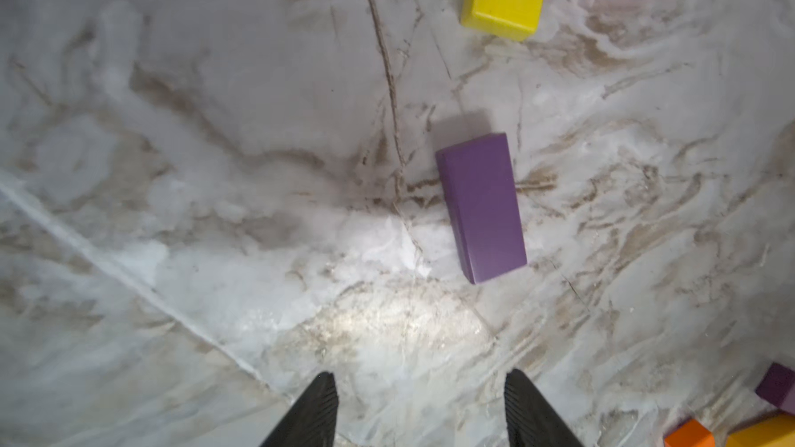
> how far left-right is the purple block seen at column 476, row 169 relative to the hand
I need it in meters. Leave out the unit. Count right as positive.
0.023
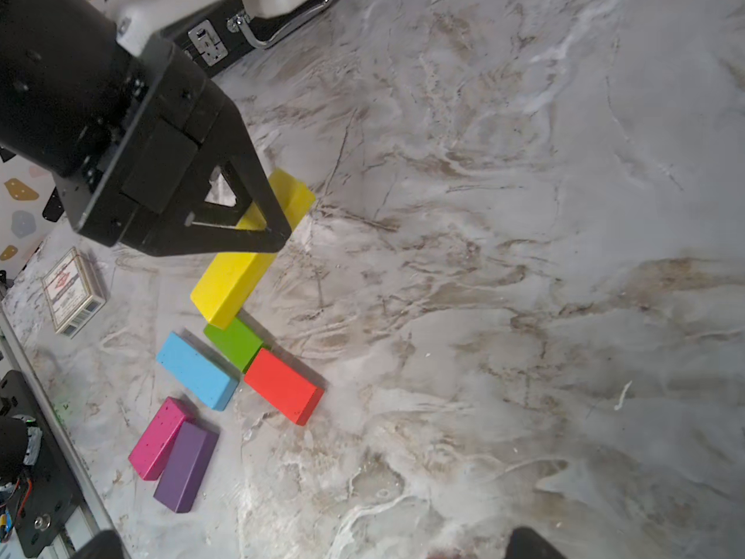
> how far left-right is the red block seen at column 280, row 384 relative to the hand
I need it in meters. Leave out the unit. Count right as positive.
-0.030
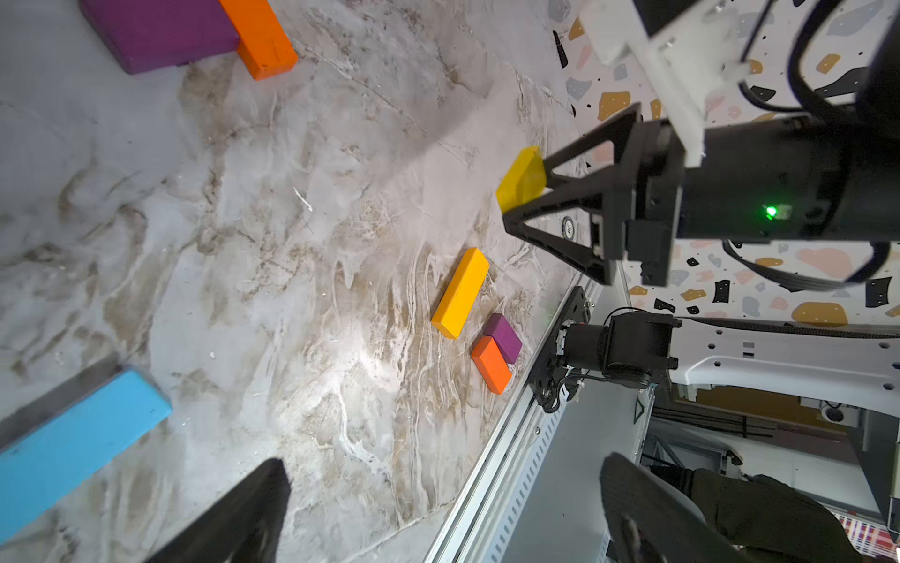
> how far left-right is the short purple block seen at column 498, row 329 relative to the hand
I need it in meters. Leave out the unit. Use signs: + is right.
0.063
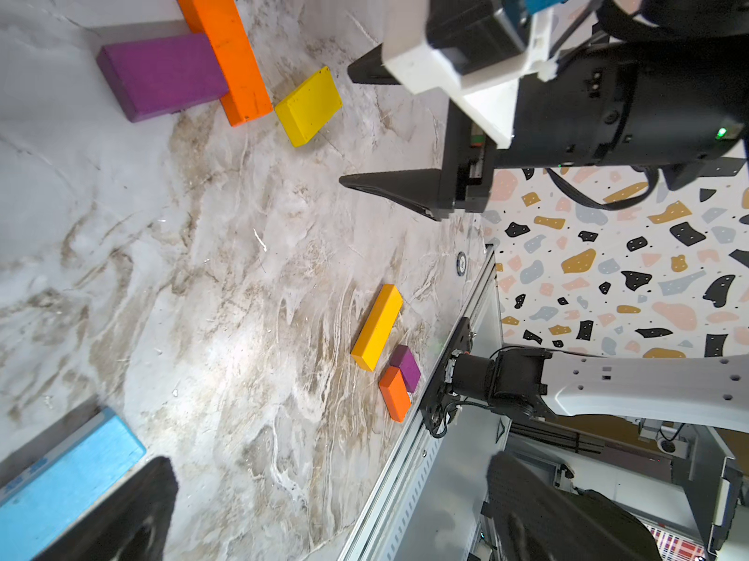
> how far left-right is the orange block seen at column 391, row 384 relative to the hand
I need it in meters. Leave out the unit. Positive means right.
0.069
